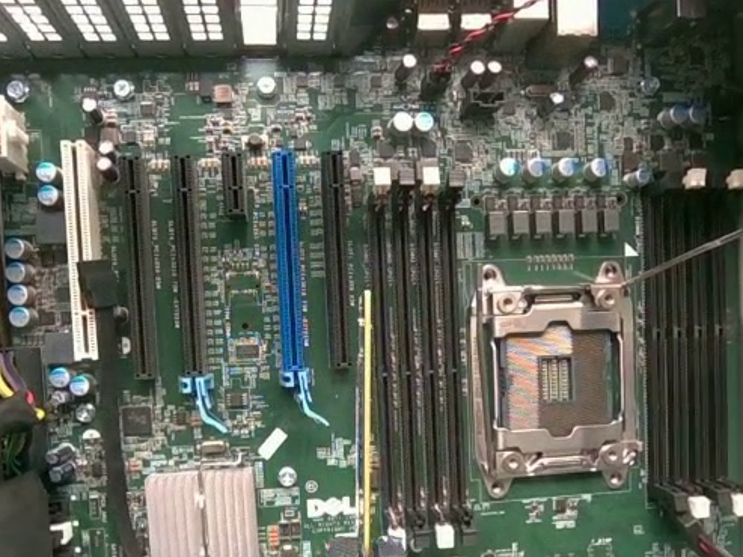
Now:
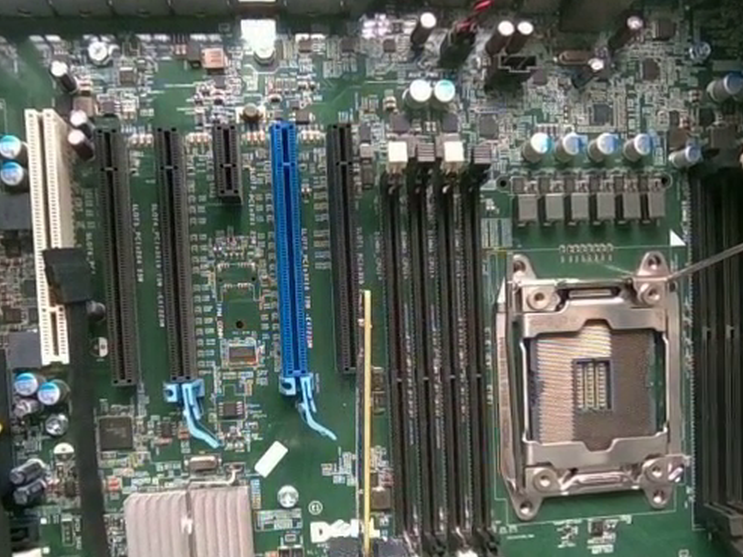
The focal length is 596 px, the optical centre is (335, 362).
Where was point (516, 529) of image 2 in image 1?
[488, 506]
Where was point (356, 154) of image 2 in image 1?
[347, 176]
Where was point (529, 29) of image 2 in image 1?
[498, 68]
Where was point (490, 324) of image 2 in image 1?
[465, 325]
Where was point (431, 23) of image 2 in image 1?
[412, 63]
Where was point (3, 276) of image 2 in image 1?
[39, 283]
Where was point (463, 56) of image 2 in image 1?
[441, 90]
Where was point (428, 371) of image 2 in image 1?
[410, 366]
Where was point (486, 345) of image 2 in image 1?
[461, 344]
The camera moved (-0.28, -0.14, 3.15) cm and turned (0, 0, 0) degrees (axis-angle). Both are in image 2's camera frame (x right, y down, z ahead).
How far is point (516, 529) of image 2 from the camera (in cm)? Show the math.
In image 1: (488, 506)
Lens distortion: small
Without the rotation = (488, 506) rotated by (0, 0, 0) degrees = (488, 506)
Disparity in x = 488 − 516 = -28 px
Pixels from centre = 488 − 335 = 153 px
Depth = (focal length × move right − pixels from centre × move ahead) ÷ disparity = (596 × (-0.28) − 153 × 3.15) ÷ (-28) = (-166.88 − 481.95) ÷ (-28) = -648.83 ÷ (-28) = 23.2 cm
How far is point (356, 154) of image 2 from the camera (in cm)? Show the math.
In image 1: (347, 176)
Lens distortion: small
Without the rotation = (347, 176) rotated by (0, 0, 0) degrees = (347, 176)
Disparity in y = 176 − 154 = 22 px
Pixels from centre = 176 − 362 = -186 px
Depth = (focal length × move down − pixels from centre × move ahead) ÷ disparity = (596 × (-0.14) − (-186) × 3.15) ÷ 22 = (-83.44 − (-585.9)) ÷ 22 = 502.46 ÷ 22 = 22.8 cm
